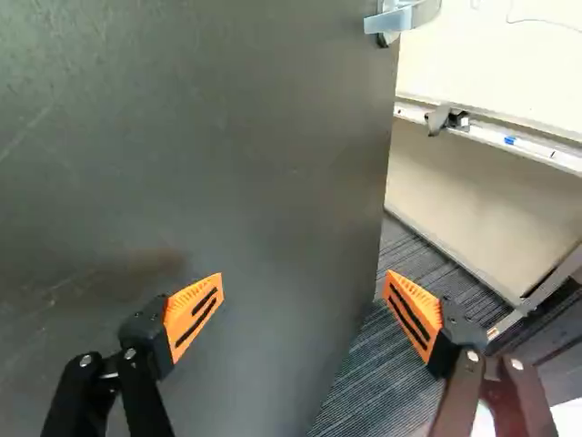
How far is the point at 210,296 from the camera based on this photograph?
0.171 metres

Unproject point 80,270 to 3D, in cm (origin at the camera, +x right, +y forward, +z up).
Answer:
(-13.1, 12.8, -2.6)

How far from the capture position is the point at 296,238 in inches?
12.33

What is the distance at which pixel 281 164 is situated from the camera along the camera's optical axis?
0.239 metres

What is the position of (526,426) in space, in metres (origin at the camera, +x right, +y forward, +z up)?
(0.084, 0.074, -0.073)

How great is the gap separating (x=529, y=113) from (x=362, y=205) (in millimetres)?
535

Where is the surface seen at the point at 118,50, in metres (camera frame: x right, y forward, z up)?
(-0.096, 0.113, 0.094)

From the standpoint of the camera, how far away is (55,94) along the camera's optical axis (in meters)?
0.100

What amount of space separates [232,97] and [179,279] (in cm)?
15.5

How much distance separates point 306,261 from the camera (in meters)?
0.355

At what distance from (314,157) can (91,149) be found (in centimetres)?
21.8

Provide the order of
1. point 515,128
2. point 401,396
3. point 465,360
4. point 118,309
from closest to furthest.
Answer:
1. point 465,360
2. point 118,309
3. point 515,128
4. point 401,396

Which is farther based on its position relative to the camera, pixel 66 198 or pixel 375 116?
pixel 375 116

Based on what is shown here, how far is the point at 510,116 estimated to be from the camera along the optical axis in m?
0.592

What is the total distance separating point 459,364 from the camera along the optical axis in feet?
0.323

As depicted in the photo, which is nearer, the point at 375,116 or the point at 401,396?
the point at 375,116

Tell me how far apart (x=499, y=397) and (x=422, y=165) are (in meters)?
1.150

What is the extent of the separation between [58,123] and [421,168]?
123.2 centimetres

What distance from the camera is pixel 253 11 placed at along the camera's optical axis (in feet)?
0.531

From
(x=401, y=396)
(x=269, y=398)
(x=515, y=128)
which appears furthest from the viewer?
(x=401, y=396)

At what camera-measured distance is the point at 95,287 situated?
0.137m

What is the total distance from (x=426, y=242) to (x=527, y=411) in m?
1.254

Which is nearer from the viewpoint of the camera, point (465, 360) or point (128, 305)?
point (465, 360)
